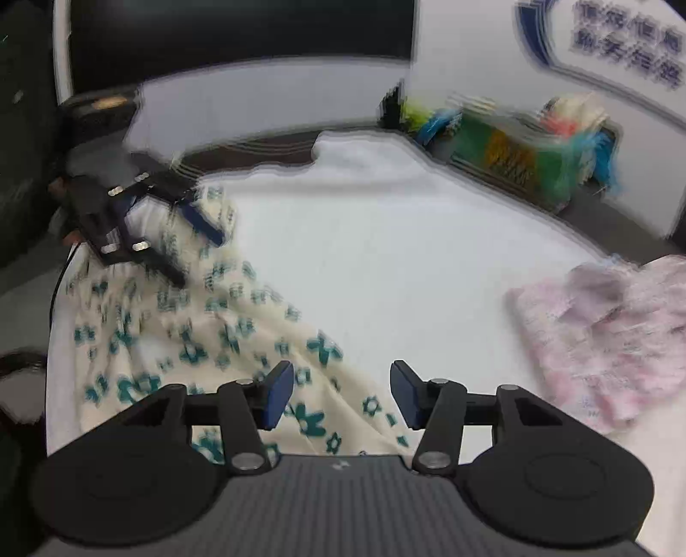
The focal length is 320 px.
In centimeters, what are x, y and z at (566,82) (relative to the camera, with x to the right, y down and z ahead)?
(166.2, -156.2, 155.3)

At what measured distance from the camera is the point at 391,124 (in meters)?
0.747

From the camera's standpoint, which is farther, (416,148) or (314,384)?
(416,148)

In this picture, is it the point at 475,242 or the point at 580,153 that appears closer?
the point at 475,242

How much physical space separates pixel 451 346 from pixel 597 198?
688 mm

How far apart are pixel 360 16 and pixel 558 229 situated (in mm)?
2274

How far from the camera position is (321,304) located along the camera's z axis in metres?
0.287

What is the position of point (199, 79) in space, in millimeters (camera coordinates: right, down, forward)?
(-861, -1270, 1463)

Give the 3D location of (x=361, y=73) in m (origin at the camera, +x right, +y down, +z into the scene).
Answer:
(0.135, -1.629, 1.982)

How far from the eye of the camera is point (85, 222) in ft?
0.583

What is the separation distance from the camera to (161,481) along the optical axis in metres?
0.046

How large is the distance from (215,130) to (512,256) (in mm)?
1969

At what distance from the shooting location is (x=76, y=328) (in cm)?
23.4

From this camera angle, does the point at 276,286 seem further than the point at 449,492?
Yes

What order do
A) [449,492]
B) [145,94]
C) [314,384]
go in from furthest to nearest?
1. [145,94]
2. [314,384]
3. [449,492]

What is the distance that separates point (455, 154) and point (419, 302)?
1.605ft

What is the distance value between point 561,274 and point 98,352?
19.76 inches

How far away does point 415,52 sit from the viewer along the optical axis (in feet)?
6.706

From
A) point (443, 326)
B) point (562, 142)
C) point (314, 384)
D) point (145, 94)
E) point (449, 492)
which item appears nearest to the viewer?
point (449, 492)

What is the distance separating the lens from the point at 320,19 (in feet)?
5.134

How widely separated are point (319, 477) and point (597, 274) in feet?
1.119

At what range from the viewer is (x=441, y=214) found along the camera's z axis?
0.425m

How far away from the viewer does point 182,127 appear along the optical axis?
5.225 feet
